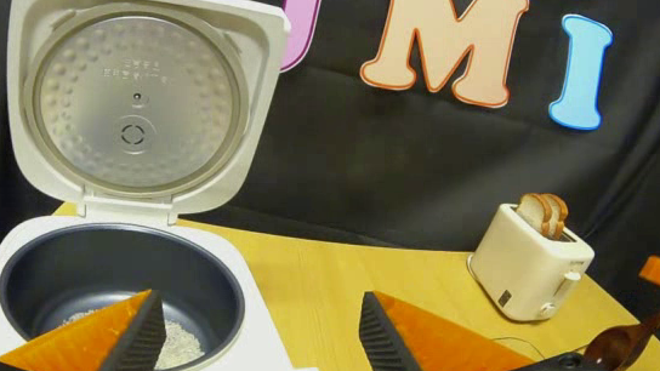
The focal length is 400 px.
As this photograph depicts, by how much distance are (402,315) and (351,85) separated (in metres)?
0.609

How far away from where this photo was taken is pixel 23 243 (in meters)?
0.247

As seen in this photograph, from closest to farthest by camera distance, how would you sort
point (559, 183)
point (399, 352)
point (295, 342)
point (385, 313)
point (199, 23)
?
point (399, 352) → point (385, 313) → point (199, 23) → point (295, 342) → point (559, 183)

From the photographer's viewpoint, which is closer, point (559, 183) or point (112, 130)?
point (112, 130)

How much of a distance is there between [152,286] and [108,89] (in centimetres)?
23.1

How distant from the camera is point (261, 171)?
0.739 meters

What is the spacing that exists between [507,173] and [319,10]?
1.785 feet

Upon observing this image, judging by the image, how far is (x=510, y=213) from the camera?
2.033ft

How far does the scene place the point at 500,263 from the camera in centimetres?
60.8

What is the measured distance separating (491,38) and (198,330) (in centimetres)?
71.7

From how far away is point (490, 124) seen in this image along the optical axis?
2.410ft

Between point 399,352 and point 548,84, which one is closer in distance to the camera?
point 399,352

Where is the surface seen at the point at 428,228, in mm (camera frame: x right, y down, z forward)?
(217, 110, 827)

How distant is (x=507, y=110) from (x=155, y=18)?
0.694m

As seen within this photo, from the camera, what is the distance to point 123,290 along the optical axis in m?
0.352

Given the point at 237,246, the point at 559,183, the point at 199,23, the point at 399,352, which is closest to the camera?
the point at 399,352

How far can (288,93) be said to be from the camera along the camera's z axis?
2.238 feet

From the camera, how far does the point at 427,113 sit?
71.5cm

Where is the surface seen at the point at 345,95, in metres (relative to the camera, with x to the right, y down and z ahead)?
(0.030, -0.186, 0.691)

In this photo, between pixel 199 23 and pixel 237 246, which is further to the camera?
pixel 237 246

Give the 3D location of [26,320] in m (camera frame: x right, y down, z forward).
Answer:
(-0.222, 0.131, 0.214)

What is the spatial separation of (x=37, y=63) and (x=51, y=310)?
24.5cm

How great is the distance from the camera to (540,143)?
762mm
